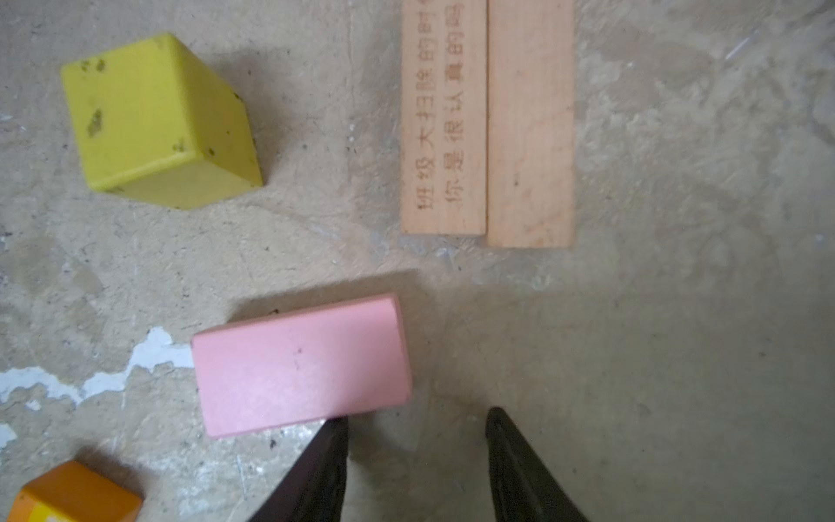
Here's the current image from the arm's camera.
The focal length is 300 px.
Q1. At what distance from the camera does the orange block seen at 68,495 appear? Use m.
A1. Approximately 0.090 m.

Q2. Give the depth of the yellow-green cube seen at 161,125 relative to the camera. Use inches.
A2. Approximately 2.7 in.

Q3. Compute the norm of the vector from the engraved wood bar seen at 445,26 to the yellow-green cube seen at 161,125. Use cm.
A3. Approximately 7.8 cm.

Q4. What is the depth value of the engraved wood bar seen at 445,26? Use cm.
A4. Approximately 8.4 cm.

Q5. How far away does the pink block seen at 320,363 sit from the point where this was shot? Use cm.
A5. Approximately 8.3 cm.

